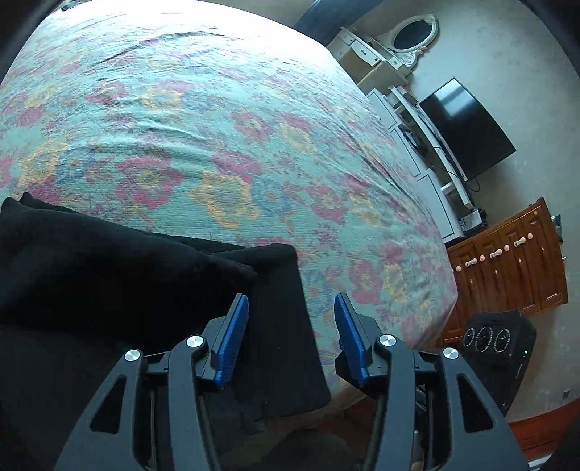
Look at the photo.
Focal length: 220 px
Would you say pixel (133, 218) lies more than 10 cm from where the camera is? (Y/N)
Y.
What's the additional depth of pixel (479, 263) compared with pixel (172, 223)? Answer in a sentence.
The depth offset of pixel (479, 263) relative to pixel (172, 223) is 81.3 cm.
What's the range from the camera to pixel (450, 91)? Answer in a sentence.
Looking through the camera, pixel (450, 91) is about 116.9 cm away.
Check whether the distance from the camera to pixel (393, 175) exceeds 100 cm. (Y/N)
N.
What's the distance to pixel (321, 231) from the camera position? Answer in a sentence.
In camera coordinates, pixel (321, 231) has a depth of 31.1 cm.
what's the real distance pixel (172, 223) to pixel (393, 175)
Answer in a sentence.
Pixel (172, 223) and pixel (393, 175) are 57.6 cm apart.
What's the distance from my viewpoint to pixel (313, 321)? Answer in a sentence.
From where the picture was taken, pixel (313, 321) is about 24.7 cm away.
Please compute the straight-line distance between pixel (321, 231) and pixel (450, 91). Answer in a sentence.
Measured in 3D, the distance from pixel (321, 231) to pixel (450, 91) is 200.3 cm.
